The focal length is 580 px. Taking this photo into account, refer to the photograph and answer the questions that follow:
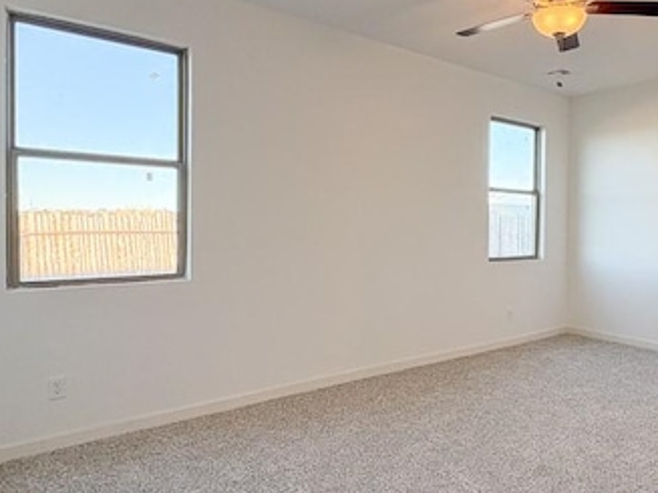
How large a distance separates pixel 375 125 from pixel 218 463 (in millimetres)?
2628

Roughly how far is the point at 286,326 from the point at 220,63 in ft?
5.87

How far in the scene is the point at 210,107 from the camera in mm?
3829

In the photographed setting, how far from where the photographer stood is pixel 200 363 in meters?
3.89

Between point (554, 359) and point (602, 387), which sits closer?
point (602, 387)

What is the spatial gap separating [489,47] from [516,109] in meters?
1.21

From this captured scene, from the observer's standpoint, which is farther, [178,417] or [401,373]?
[401,373]

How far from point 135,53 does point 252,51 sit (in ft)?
2.25

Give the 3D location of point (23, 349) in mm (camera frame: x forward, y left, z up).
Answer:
(3381, 1498, -517)

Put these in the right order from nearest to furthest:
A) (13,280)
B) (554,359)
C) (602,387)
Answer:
(13,280)
(602,387)
(554,359)

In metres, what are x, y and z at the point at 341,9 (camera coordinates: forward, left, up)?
(3.84, -0.11, 1.56)

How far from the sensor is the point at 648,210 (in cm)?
505

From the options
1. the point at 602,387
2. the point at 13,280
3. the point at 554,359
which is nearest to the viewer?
the point at 13,280

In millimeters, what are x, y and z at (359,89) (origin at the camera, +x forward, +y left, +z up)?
(4421, -258, 1194)

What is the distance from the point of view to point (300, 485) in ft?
9.11

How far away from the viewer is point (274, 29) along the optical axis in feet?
13.2

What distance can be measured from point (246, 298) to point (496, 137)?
289 cm

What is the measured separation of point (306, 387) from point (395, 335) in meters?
0.86

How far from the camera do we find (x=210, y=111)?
383cm

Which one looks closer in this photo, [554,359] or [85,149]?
[85,149]

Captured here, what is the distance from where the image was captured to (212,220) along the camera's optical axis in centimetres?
387

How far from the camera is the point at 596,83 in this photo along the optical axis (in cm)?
518

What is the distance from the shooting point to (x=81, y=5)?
11.3 feet
